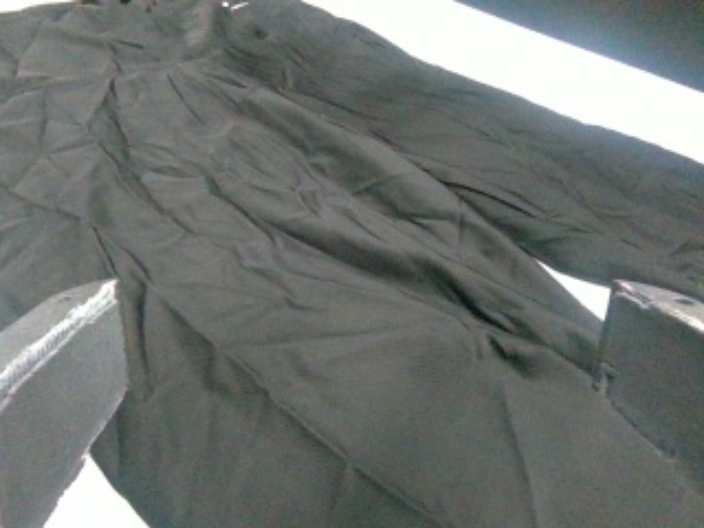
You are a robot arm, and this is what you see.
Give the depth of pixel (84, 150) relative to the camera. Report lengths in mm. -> Roughly 222 millimeters from the viewpoint.
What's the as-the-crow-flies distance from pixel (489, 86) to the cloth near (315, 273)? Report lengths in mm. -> Estimated: 266 millimeters.
